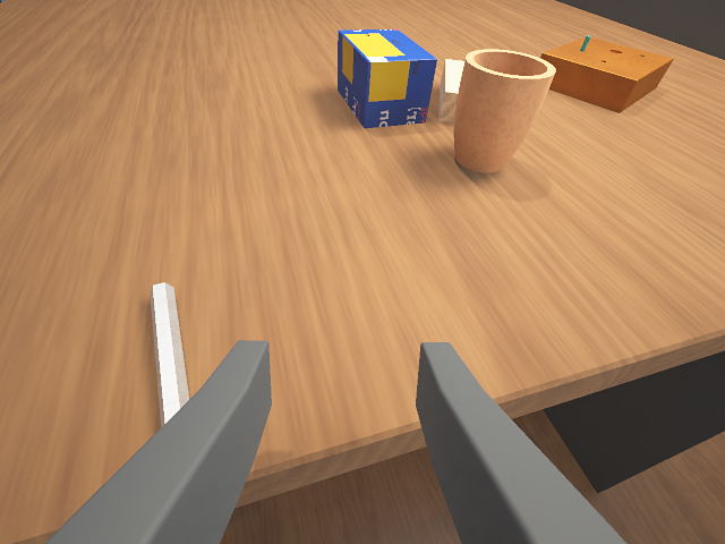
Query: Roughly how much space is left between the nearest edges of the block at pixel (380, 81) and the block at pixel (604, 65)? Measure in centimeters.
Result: 15 cm
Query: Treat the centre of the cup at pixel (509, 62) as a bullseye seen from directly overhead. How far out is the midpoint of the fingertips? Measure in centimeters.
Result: 21 cm
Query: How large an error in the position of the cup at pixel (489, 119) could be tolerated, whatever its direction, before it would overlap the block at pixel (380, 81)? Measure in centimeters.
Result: 4 cm
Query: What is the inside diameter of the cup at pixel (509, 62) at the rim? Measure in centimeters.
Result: 4 cm
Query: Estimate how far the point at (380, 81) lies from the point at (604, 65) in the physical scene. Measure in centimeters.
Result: 24 cm
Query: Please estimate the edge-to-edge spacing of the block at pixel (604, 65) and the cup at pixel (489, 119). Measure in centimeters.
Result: 16 cm
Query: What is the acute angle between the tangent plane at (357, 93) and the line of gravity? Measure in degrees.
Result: 0°
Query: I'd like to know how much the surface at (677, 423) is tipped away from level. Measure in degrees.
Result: 90°
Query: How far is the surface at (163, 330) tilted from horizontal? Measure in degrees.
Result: 0°
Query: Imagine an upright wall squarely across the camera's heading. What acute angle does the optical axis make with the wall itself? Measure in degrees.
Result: 44°
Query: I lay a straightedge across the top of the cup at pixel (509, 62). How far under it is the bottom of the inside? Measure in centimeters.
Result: 6 cm
